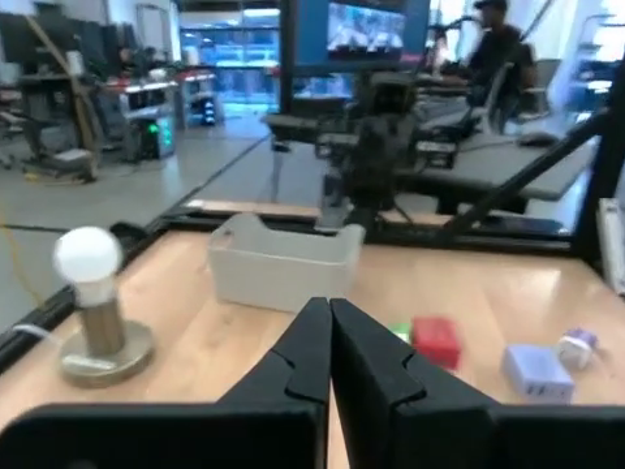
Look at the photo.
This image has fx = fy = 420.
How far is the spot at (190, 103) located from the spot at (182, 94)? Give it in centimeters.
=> It's about 14.2 cm.
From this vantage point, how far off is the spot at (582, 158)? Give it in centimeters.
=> It's about 96.0 cm away.
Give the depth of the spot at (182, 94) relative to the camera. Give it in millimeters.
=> 5233 mm from the camera.
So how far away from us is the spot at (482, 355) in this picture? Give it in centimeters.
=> Roughly 48.3 cm.
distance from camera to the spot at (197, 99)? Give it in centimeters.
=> Approximately 528.0 cm.
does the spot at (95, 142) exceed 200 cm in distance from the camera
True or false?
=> True
